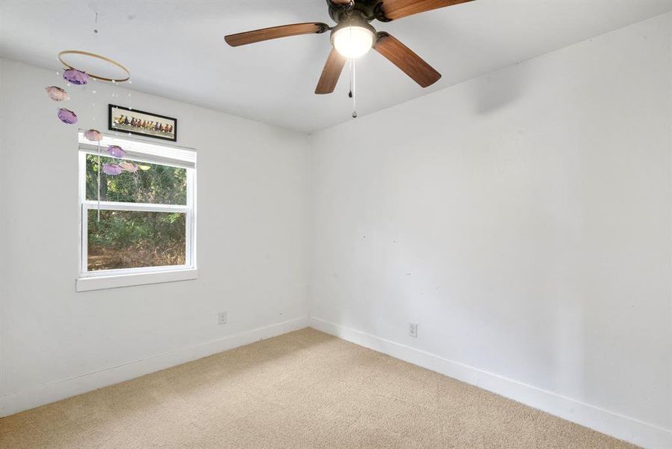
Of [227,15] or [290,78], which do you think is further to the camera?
[290,78]

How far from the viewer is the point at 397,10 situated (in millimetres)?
1439

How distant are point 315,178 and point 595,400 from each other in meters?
3.14

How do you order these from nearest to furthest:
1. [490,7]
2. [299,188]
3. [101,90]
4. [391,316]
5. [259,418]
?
[490,7]
[259,418]
[101,90]
[391,316]
[299,188]

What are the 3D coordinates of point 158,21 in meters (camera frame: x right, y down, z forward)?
(-0.98, -1.12, 1.83)

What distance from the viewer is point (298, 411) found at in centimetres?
222

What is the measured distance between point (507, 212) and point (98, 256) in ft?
10.4

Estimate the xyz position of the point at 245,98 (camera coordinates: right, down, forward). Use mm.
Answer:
(-799, -1108, 2908)

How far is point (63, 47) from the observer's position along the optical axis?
2080 millimetres

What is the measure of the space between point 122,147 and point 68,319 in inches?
53.8

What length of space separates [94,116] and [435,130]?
271 cm

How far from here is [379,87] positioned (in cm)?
271

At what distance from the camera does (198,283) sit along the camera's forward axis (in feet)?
10.2

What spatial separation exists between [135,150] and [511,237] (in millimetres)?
3054

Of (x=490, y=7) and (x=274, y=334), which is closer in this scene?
(x=490, y=7)

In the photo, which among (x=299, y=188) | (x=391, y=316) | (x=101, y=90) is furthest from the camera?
(x=299, y=188)

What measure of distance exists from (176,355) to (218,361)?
1.20 ft

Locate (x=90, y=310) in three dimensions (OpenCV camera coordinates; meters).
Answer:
(-1.86, 0.66, 2.51)

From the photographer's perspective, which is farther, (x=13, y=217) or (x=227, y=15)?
(x=13, y=217)

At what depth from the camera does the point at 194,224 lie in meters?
3.12

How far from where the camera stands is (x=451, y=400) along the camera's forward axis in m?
2.35

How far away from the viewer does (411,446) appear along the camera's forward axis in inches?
74.4

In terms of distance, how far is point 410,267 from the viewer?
119 inches
